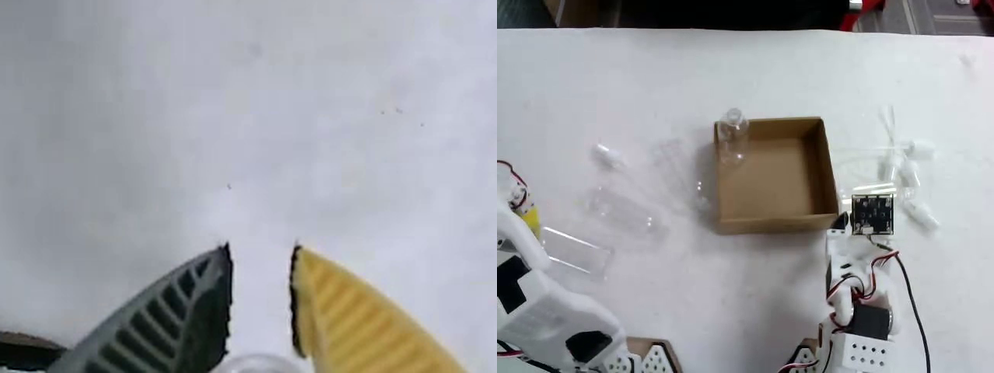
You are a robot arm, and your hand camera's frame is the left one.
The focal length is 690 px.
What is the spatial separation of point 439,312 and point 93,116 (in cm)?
12.3

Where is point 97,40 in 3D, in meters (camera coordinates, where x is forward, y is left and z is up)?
(0.171, 0.037, 0.036)

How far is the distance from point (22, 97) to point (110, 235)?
0.050 metres

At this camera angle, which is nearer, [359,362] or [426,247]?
[359,362]

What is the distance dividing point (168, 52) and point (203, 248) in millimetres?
66

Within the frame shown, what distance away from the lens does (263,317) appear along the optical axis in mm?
227

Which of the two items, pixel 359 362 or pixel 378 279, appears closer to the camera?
pixel 359 362

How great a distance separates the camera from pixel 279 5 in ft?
0.528

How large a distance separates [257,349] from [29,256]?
0.080 metres

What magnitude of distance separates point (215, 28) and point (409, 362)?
96mm

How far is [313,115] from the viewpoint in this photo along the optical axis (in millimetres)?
179

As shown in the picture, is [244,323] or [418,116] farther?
[244,323]

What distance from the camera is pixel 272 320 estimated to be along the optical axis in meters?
0.228

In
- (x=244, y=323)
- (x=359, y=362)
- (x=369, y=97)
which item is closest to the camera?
(x=359, y=362)

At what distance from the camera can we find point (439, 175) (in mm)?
186

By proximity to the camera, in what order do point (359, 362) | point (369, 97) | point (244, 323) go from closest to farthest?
point (359, 362) → point (369, 97) → point (244, 323)

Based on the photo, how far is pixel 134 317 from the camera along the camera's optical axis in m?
0.110

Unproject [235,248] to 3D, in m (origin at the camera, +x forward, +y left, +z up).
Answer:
(0.210, 0.004, -0.019)

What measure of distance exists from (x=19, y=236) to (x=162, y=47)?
8.2 cm

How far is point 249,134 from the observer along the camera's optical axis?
0.184 meters

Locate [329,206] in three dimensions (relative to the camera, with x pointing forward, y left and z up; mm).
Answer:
(197, -23, -6)

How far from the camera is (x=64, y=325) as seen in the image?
23.9 centimetres

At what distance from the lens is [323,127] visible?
0.592ft
